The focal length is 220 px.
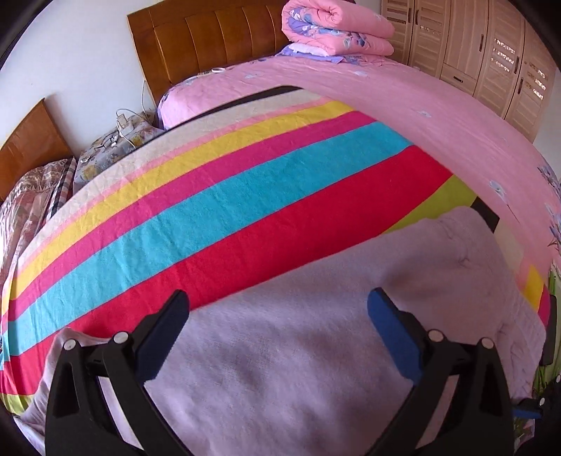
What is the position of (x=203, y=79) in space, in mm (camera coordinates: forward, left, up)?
(796, 359, 713)

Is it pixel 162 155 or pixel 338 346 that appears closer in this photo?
pixel 338 346

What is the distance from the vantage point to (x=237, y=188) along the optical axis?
198mm

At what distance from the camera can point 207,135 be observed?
0.846 feet

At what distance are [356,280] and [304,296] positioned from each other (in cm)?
3.2

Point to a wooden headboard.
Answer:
(207, 42)

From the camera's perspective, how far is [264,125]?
0.261 meters

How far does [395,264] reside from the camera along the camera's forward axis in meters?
0.118

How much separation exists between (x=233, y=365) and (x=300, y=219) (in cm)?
11.9

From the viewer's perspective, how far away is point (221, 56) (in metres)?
0.894

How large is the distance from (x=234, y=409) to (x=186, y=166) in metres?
0.237

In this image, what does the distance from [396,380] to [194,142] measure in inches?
12.30

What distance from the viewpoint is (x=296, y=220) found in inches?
6.86

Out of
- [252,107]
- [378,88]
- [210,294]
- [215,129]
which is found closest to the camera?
[210,294]

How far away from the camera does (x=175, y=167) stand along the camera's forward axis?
8.90 inches

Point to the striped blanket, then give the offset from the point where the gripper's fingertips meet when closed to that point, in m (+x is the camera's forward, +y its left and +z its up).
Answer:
(224,210), offset (0.054, 0.047, 0.052)

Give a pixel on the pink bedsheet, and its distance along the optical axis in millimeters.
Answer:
(438, 115), 495 millimeters

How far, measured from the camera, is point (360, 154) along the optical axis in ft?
0.718

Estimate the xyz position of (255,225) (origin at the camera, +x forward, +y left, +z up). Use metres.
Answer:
(0.174, 0.019, 0.005)

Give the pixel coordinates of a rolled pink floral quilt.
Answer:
[336, 28]

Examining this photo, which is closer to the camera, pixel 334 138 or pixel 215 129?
pixel 334 138
